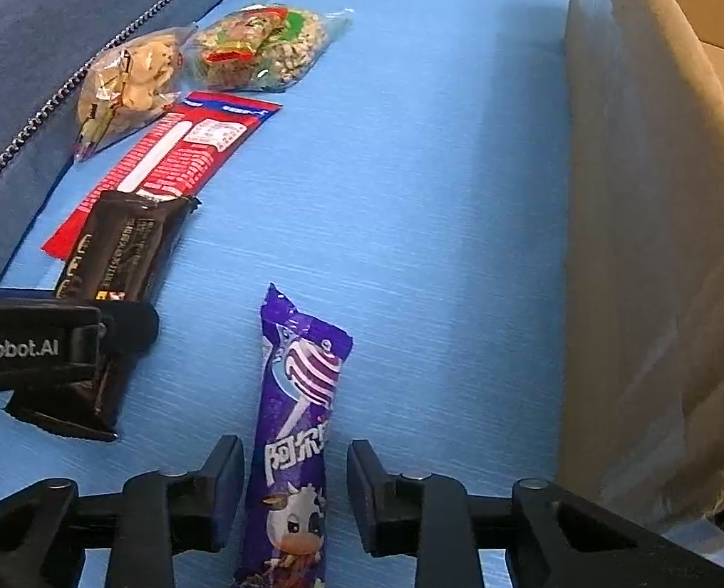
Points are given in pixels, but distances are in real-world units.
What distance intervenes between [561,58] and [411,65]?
103 mm

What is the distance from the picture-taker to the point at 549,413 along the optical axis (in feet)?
0.600

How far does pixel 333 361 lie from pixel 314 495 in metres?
0.040

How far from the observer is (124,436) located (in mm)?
181

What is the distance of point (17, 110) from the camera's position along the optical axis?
0.784ft

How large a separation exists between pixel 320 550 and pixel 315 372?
0.162 ft

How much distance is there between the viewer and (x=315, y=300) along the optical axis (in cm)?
21.3

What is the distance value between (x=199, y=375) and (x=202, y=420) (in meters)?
0.019

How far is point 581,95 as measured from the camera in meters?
0.235

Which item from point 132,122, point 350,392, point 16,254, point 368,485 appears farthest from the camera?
point 132,122

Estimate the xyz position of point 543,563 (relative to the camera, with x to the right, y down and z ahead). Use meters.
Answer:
(0.027, 0.037, 0.065)

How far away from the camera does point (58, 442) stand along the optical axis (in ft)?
0.592

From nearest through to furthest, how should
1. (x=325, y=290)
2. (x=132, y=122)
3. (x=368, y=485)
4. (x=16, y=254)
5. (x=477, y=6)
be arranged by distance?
(x=368, y=485), (x=325, y=290), (x=16, y=254), (x=132, y=122), (x=477, y=6)

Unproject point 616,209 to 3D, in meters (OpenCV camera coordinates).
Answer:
(0.078, -0.026, 0.148)

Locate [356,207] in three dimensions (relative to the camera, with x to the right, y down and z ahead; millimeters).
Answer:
(-2, -40, 242)

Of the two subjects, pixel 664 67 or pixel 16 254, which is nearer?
pixel 664 67

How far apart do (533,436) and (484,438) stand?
1.8 cm

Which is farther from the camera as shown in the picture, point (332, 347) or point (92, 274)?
point (92, 274)

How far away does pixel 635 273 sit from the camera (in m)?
0.122

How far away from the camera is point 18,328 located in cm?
10.2

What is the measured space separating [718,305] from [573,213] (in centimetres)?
16.1

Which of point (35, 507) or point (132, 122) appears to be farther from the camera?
point (132, 122)

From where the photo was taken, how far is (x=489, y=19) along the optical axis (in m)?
0.345
